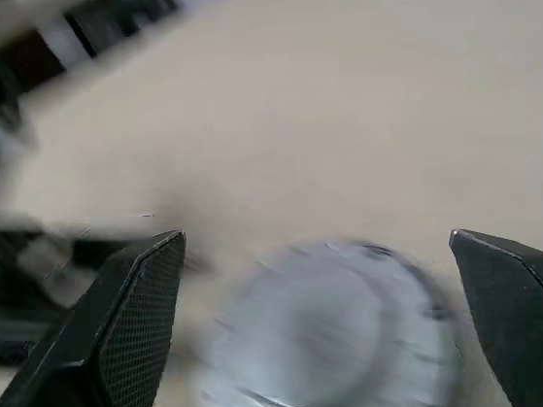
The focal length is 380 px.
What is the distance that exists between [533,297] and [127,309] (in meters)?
0.072

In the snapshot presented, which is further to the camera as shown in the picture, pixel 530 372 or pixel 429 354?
pixel 429 354

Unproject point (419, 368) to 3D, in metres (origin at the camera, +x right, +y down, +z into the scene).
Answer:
(0.042, 0.047, 0.107)

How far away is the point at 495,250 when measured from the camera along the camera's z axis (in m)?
0.080

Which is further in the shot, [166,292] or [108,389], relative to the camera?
[166,292]

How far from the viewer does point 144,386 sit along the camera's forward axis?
7.2cm

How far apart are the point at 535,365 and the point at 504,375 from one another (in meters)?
0.012

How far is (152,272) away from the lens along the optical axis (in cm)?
7.7

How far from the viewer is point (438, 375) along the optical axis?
0.346 ft

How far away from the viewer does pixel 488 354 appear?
0.084 metres

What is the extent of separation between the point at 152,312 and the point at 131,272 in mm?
10

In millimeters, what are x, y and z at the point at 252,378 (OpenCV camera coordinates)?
(-6, 56, 121)

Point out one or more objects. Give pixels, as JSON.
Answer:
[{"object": "lid", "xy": [336, 337]}]

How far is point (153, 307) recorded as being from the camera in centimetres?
7.7

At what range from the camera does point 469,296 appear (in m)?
0.093

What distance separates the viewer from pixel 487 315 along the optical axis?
8.3 cm

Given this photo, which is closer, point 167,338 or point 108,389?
point 108,389
